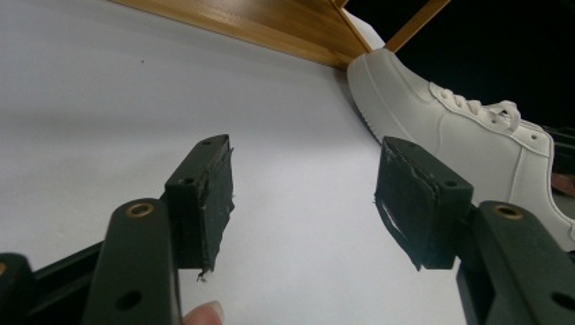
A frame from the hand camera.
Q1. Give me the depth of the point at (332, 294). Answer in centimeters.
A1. Estimated at 15.7 centimeters.

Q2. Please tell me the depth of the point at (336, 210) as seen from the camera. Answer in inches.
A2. I'd say 7.9 inches.

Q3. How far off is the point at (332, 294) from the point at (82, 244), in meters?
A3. 0.119 meters

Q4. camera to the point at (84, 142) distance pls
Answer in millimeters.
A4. Looks like 122 millimeters.

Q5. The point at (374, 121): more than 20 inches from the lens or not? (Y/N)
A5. N

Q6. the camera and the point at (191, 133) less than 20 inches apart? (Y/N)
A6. Y

